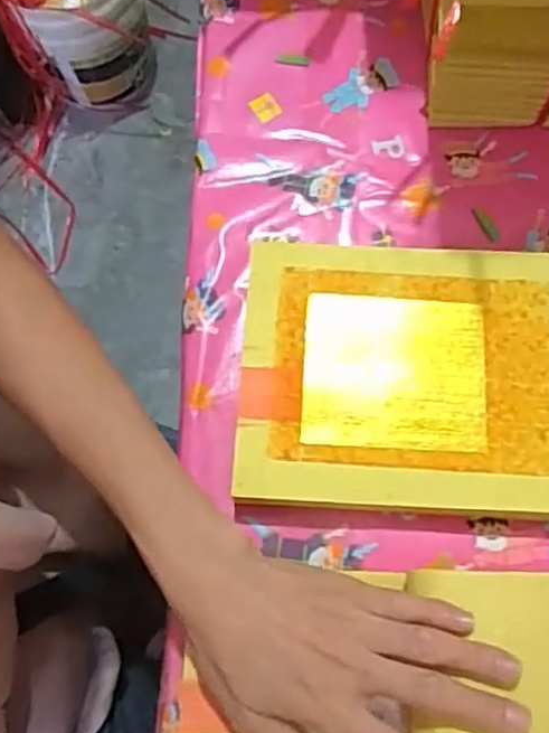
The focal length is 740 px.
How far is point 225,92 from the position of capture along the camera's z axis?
20.99 inches

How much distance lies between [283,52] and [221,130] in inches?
3.12

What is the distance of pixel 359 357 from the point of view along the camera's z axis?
451mm

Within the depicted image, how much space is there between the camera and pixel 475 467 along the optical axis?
1.420 feet

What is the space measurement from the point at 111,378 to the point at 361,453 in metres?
0.150

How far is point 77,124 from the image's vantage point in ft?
4.601

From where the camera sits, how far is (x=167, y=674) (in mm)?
434

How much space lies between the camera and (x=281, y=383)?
446 millimetres

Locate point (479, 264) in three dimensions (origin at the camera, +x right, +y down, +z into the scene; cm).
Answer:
(12.9, -6.4, 46.3)

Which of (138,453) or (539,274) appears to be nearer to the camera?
(138,453)

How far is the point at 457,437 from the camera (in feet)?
1.439

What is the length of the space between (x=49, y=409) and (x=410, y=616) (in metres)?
0.214

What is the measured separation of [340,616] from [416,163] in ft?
0.998

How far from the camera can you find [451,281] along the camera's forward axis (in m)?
0.463

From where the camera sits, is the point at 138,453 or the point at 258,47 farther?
the point at 258,47

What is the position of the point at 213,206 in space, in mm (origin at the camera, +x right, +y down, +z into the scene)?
(-43, -112, 513)

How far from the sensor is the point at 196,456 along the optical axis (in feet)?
1.512

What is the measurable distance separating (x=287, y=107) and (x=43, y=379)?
27.2 centimetres

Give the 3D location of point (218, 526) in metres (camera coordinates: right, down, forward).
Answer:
(-0.029, 0.082, 0.391)

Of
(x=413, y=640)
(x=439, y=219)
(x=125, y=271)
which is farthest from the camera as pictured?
(x=125, y=271)

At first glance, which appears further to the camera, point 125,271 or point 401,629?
point 125,271

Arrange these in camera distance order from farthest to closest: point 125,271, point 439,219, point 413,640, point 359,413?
point 125,271 > point 439,219 > point 359,413 > point 413,640

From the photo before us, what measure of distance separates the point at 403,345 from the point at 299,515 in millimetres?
121
